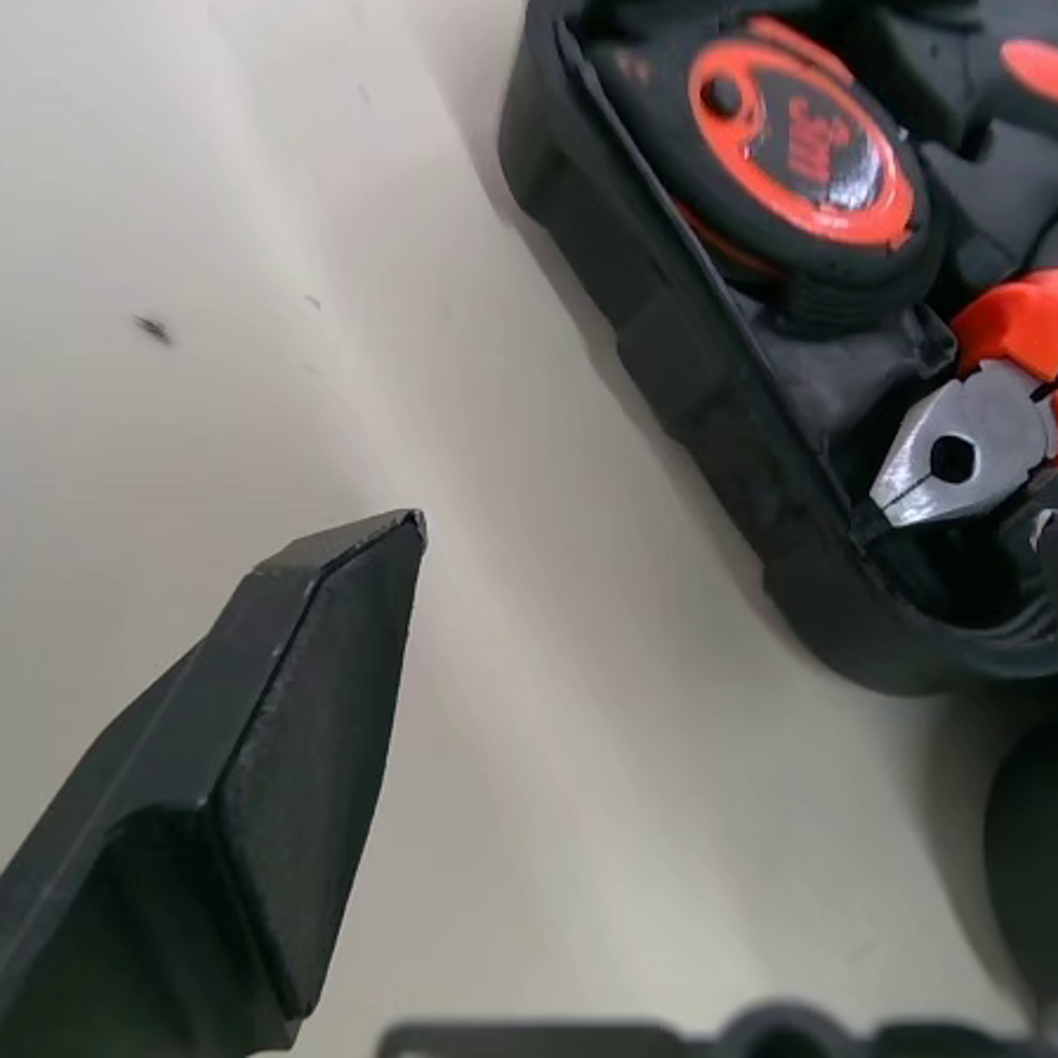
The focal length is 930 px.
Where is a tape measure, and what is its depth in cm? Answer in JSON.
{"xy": [778, 156], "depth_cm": 15.7}
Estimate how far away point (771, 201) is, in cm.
15.1
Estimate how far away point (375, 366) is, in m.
0.142
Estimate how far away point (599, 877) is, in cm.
12.6
